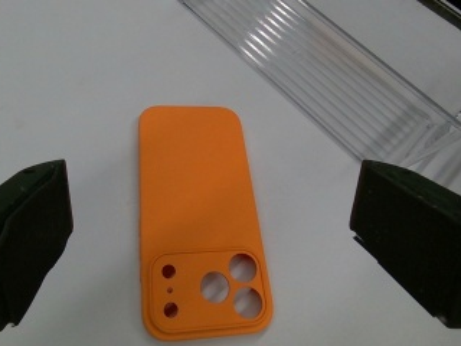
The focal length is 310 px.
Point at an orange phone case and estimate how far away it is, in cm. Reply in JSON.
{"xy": [199, 216], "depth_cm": 19.6}
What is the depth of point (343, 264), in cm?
20.8
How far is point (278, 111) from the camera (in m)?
0.257
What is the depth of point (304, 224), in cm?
21.7
